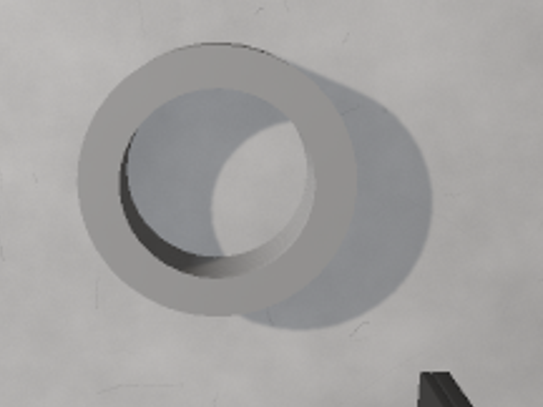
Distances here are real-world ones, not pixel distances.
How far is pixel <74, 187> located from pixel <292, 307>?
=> 10.9cm
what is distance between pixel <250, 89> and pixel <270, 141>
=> 3.6cm
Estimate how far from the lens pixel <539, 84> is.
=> 27.9cm
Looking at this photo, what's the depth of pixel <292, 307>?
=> 29.7cm
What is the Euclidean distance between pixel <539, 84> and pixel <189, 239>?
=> 15.9cm
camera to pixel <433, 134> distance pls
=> 28.1cm
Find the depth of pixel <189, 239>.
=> 28.5cm
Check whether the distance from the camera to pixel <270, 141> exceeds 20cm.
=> yes
